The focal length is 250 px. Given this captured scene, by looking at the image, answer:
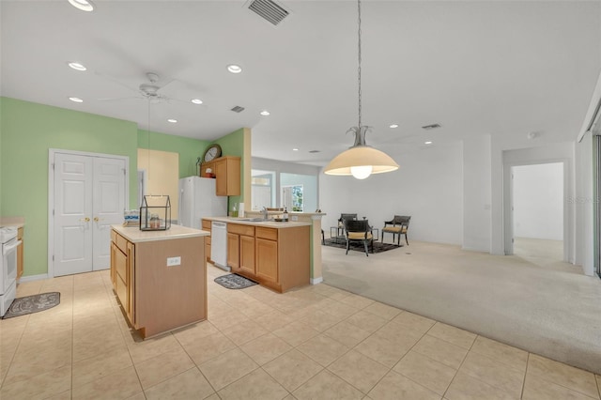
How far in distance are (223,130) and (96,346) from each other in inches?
166

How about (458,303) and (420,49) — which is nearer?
(420,49)

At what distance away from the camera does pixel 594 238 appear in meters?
4.27

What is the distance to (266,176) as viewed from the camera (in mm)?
11352

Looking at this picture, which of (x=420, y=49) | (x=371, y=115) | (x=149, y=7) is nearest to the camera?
(x=149, y=7)

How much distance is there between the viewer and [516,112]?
4.26 meters

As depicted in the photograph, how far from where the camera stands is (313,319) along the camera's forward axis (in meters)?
2.62

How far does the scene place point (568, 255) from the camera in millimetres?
5160

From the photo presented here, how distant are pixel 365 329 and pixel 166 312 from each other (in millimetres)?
1912

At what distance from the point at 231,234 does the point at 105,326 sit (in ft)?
6.58

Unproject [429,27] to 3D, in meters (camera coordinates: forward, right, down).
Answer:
(2.25, 1.15, -1.54)

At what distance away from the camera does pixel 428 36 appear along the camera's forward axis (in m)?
2.36

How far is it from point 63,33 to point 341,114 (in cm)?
360

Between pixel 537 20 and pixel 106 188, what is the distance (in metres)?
6.15

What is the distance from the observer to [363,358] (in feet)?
6.49

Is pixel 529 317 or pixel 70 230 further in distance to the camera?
pixel 70 230

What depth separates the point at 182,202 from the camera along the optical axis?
5.65m

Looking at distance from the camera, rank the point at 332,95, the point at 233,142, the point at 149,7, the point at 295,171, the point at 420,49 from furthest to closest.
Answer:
the point at 295,171 → the point at 233,142 → the point at 332,95 → the point at 420,49 → the point at 149,7

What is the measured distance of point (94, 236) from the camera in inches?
173

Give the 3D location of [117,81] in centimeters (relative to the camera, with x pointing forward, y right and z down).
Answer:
(316, -229, -149)

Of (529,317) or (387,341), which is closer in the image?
(387,341)

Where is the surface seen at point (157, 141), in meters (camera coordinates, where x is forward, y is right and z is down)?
(5.54, -3.15, -1.29)

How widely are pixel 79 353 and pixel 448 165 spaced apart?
825 cm
